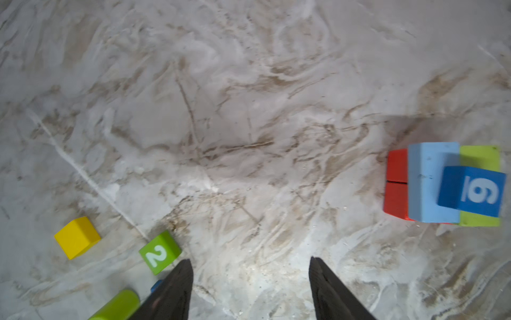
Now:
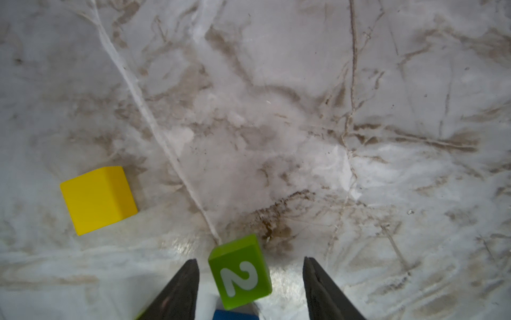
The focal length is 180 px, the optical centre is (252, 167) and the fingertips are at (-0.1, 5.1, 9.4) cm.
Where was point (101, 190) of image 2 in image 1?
[75, 232]
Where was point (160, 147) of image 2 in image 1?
[104, 199]
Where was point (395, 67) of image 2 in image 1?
[214, 113]
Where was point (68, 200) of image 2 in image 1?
[61, 243]
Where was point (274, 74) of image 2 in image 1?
[152, 139]
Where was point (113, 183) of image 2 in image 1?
[81, 226]
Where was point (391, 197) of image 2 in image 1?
[235, 184]
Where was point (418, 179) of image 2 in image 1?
[247, 169]
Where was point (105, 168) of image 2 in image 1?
[75, 219]
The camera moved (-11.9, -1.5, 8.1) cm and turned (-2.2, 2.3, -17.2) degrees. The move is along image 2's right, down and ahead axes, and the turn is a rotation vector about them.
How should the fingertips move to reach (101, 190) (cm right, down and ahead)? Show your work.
In image 1: (75, 232)
Lens distortion: small
Without the rotation = (75, 232) rotated by (2.2, -2.3, 17.2) degrees = (51, 169)
Parallax in x = 51 - 101 = -50 px
Pixels from centre = 51 - 252 = -201 px
Depth = (focal length * move right - pixels from centre * move ahead) / parallax = (180 * (-11.9) - (-201) * 8.1) / (-50) = (-2142 - (-1628.1)) / (-50) = -513.9 / (-50) = 10.3 cm
Right of the camera = (x - centre x) * depth / focal length = (101 - 252) * 10.3 / 180 = -8.6 cm
Down from the camera = (y - centre y) * depth / focal length = (190 - 167) * 10.3 / 180 = 1.3 cm
From the fingertips = (right, down, depth) - fingertips = (-8.6, 1.3, 10.3) - (-0.1, 5.1, 9.4) = (-8.5, -3.8, 0.9) cm
Between the fingers? no
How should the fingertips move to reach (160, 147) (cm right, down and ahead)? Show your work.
In image 1: (104, 199)
Lens distortion: small
Without the rotation = (104, 199) rotated by (2.2, -2.3, 17.2) degrees = (90, 145)
Parallax in x = 90 - 160 = -70 px
Pixels from centre = 90 - 252 = -162 px
Depth = (focal length * move right - pixels from centre * move ahead) / parallax = (180 * (-11.9) - (-162) * 8.1) / (-70) = (-2142 - (-1312.2)) / (-70) = -829.8 / (-70) = 11.9 cm
Right of the camera = (x - centre x) * depth / focal length = (160 - 252) * 11.9 / 180 = -6.1 cm
Down from the camera = (y - centre y) * depth / focal length = (147 - 167) * 11.9 / 180 = -1.3 cm
From the fingertips = (right, down, depth) - fingertips = (-6.1, -1.3, 11.9) - (-0.1, 5.1, 9.4) = (-6.0, -6.4, 2.5) cm
Between the fingers? no
